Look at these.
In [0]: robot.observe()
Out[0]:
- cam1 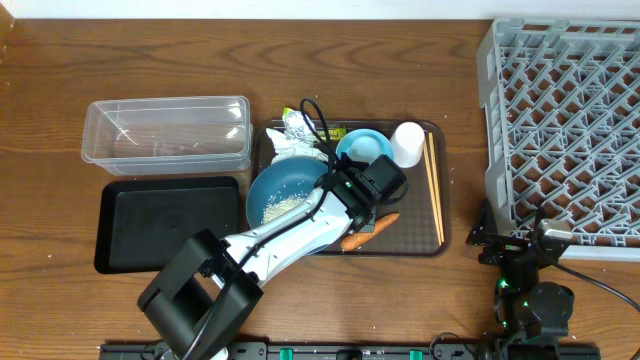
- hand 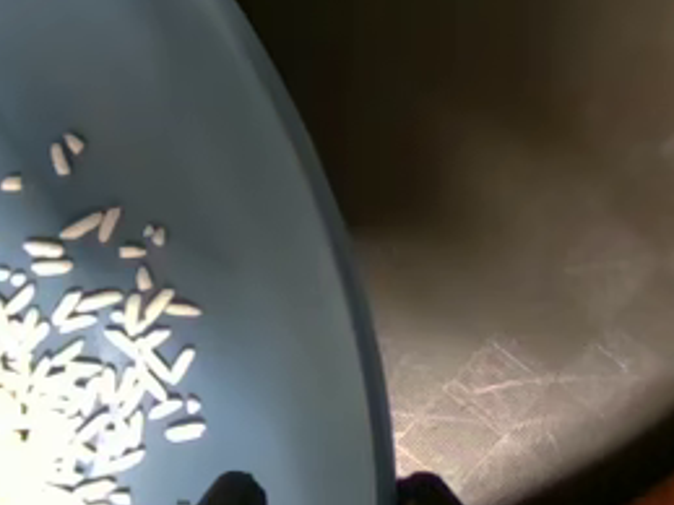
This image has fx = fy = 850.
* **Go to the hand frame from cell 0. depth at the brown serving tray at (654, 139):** 0.125 m
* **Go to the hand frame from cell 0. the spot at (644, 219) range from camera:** 0.128 m
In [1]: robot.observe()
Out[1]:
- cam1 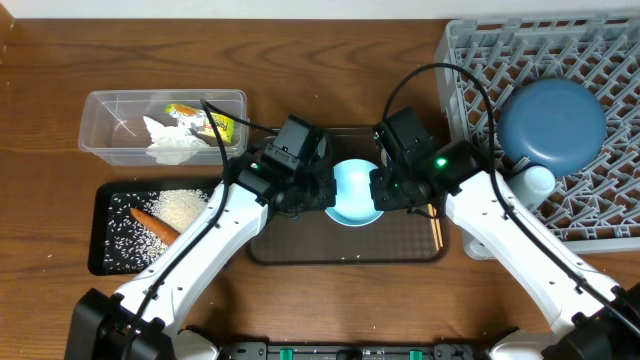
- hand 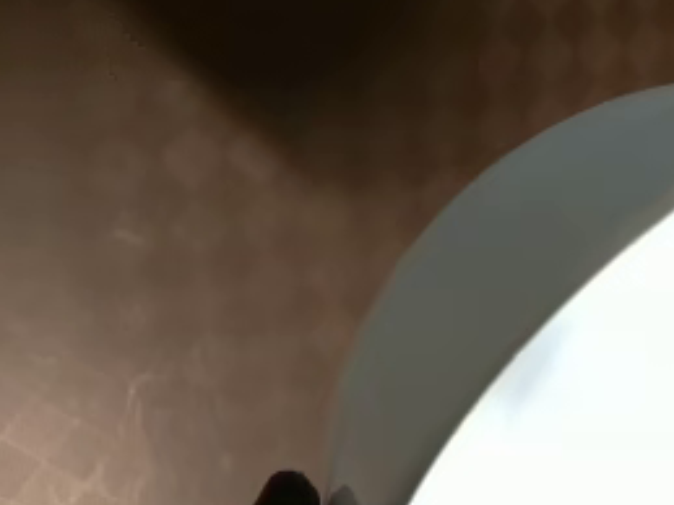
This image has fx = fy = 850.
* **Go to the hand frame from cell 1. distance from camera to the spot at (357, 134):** 0.221 m
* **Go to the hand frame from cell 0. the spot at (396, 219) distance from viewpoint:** 0.129 m
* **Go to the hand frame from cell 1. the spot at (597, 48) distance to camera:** 0.246 m
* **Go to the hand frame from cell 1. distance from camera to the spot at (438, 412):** 0.072 m
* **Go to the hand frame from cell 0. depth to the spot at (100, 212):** 0.127 m
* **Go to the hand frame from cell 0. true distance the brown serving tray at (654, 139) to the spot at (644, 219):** 0.012 m
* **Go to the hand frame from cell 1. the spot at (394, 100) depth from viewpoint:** 0.223 m
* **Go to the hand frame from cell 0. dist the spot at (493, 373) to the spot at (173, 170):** 0.058 m
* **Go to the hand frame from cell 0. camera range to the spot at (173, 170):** 0.124 m
